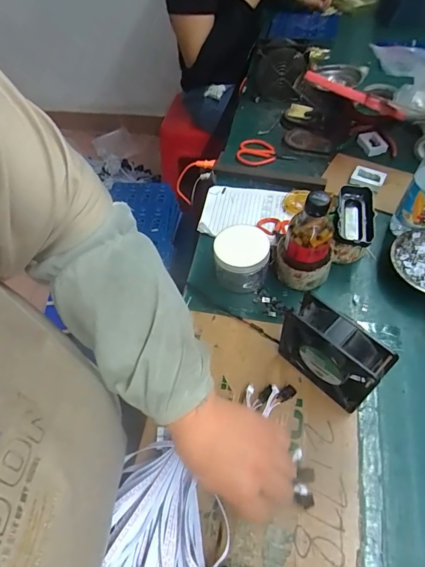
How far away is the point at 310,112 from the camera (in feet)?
2.544

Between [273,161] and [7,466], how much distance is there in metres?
0.676

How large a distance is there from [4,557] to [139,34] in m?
1.297

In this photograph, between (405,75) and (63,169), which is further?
(405,75)

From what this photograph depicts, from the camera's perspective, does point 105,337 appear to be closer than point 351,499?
Yes

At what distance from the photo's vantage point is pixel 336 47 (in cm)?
91.7

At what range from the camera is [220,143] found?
1.193 m

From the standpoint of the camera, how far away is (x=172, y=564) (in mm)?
349

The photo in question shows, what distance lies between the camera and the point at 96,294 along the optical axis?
12.24 inches

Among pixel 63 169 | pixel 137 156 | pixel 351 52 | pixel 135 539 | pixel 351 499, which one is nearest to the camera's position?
pixel 63 169

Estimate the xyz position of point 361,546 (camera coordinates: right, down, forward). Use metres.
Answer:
(0.156, 0.274, 0.378)

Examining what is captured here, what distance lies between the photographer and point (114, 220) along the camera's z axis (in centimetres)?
31.7

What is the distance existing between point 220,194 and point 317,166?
20.5 cm

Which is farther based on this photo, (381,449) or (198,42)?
(198,42)

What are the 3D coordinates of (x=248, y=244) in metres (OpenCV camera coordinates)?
(0.057, -0.062, 0.569)

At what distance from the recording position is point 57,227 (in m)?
0.290

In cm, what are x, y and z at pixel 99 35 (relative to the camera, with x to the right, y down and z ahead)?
(-39.2, -86.2, 126.0)

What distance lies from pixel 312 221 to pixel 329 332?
0.516 ft

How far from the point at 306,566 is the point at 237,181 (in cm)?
59.9

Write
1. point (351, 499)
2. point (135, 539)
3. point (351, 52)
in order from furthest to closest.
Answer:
point (351, 52), point (351, 499), point (135, 539)

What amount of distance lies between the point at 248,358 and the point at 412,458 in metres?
0.226

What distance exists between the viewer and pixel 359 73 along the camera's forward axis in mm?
826

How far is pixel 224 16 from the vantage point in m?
0.941
